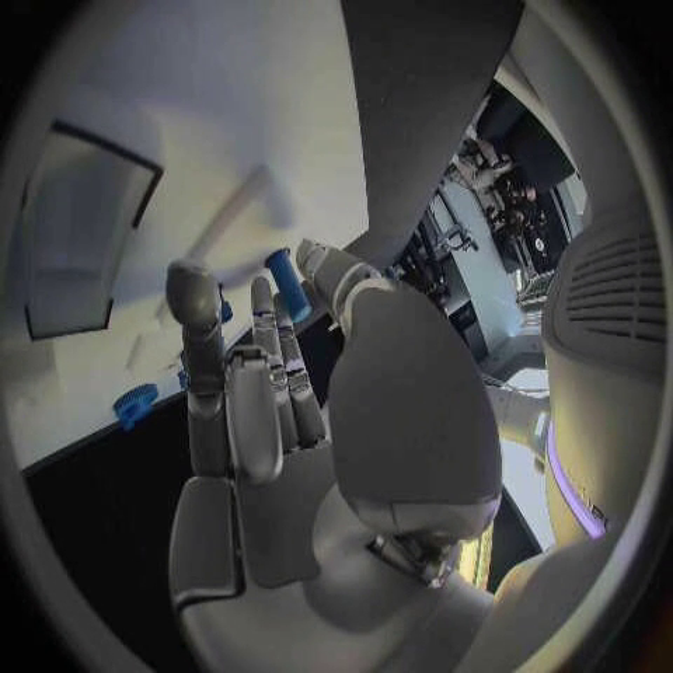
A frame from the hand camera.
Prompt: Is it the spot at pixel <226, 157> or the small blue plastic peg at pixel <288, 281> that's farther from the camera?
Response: the small blue plastic peg at pixel <288, 281>

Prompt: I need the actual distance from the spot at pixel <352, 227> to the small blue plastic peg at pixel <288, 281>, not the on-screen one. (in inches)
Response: 4.1 in

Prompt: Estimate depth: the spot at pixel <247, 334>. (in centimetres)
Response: 27.7 cm

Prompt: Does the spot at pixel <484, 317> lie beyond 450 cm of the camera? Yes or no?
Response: no

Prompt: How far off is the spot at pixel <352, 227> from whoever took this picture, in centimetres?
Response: 19.1 cm

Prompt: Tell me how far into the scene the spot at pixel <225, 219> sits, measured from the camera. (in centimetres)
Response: 7.9 cm

